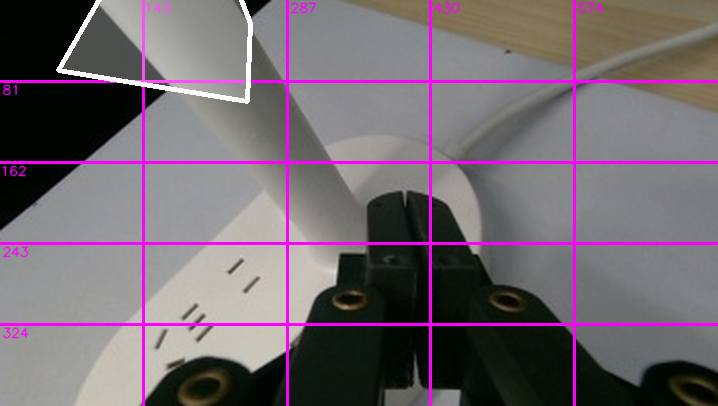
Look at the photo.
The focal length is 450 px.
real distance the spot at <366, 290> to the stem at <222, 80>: 5.8 centimetres
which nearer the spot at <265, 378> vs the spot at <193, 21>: the spot at <265, 378>
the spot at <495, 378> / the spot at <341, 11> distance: 30.0 centimetres
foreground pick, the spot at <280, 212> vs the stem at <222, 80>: the stem at <222, 80>
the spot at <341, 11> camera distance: 31.3 centimetres
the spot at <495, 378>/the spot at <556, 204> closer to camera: the spot at <495, 378>
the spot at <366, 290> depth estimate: 7.1 centimetres
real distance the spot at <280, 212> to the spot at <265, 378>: 12.9 centimetres
